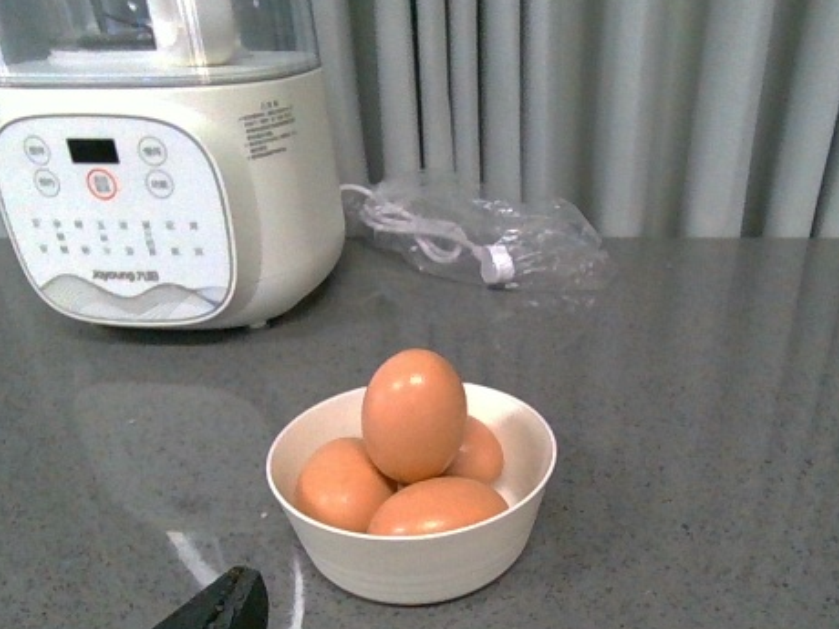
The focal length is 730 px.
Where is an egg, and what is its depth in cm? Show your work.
Position in the image: (416, 396)
Opposite edges: (414, 349), (414, 482)
Span in the image = 482 - 349 = 133 px
True span ~ 5.2 cm
Distance from the camera = focal length * true span / span in the image = 730 * 5.2 / 133 = 28.5 cm
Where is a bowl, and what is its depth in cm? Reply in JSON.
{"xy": [427, 569], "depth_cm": 26.5}
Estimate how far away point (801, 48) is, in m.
0.645
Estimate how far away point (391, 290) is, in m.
0.589
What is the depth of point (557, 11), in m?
0.620
